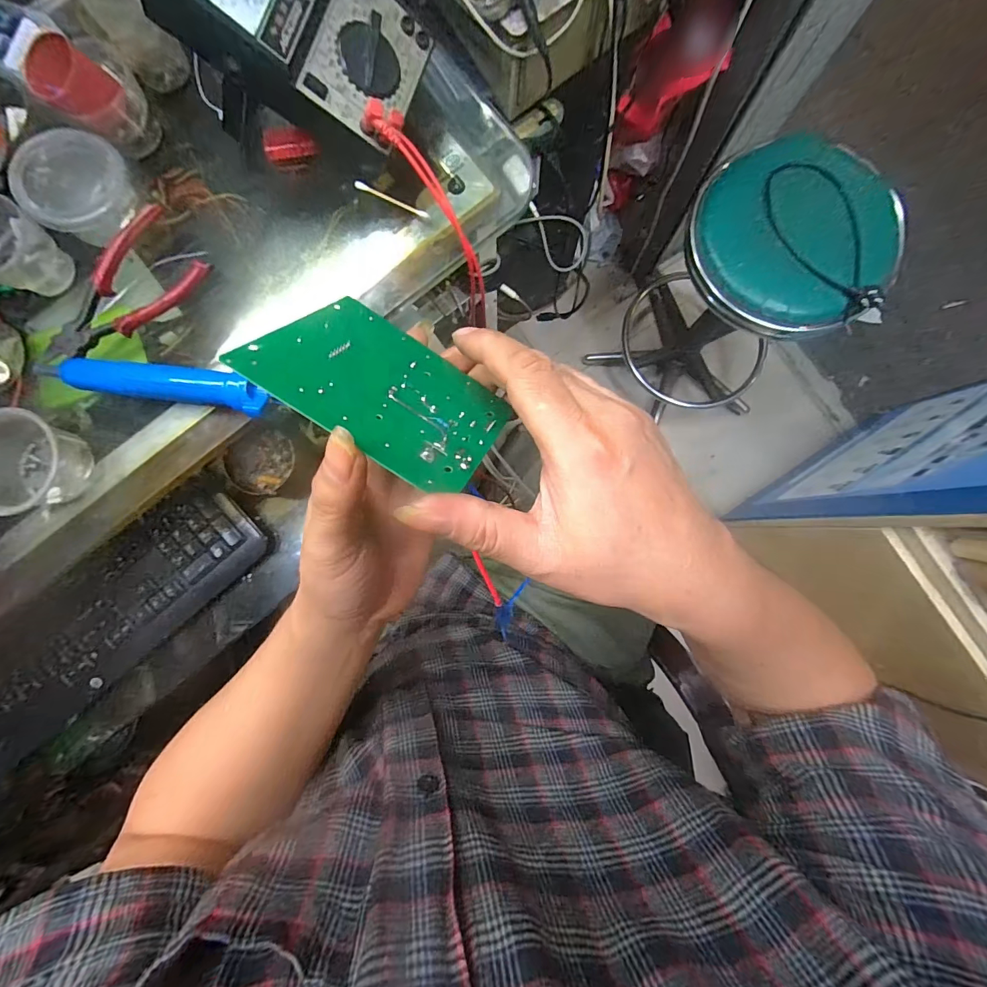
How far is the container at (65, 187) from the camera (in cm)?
34.6
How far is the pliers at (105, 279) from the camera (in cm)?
34.4
